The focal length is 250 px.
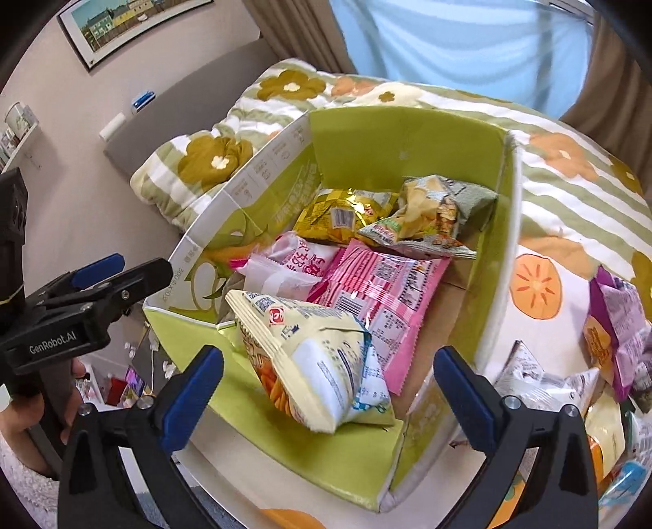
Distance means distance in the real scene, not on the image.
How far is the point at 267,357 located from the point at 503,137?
0.870ft

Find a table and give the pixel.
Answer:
(542,248)

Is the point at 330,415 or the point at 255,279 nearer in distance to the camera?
the point at 330,415

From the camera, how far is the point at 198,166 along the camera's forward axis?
2.323 ft

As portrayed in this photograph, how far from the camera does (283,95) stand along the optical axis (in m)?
0.832

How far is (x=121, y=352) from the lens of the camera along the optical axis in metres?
0.961

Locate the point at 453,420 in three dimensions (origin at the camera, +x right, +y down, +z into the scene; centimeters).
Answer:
(5.5, 6.1, 8.6)

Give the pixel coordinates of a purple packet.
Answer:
[619, 322]

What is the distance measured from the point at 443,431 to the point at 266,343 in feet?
0.332

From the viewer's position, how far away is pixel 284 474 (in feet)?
0.623

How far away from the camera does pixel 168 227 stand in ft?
3.393

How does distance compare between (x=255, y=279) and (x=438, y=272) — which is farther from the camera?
(x=255, y=279)

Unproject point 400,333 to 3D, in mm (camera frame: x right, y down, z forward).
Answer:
(55, 41, 181)

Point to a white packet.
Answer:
[546,378]

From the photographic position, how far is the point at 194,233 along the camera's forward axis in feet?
0.714

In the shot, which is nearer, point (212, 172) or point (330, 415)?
point (330, 415)

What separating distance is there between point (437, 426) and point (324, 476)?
0.191 ft

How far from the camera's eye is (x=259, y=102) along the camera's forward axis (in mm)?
829

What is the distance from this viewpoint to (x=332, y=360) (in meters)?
0.122

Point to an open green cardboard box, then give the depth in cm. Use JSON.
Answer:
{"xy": [408, 134], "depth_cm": 23.3}

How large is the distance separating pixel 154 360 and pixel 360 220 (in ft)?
2.762
